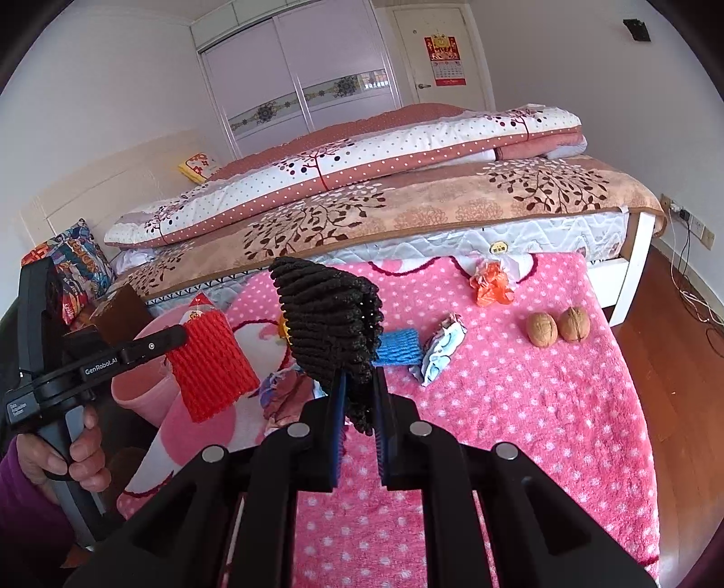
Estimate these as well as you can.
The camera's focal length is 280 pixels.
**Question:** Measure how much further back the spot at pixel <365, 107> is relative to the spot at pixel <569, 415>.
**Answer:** Along the optical axis, the spot at pixel <365, 107> lies beyond the spot at pixel <569, 415> by 1.963 m.

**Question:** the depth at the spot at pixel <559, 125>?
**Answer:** The spot at pixel <559, 125> has a depth from the camera of 0.530 m.

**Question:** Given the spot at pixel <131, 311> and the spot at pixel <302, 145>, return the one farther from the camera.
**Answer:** Between the spot at pixel <131, 311> and the spot at pixel <302, 145>, the more distant from the lens is the spot at pixel <302, 145>.

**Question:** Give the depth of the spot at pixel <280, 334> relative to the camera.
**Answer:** From the viewpoint of this photo, the spot at pixel <280, 334> is 0.343 m away.

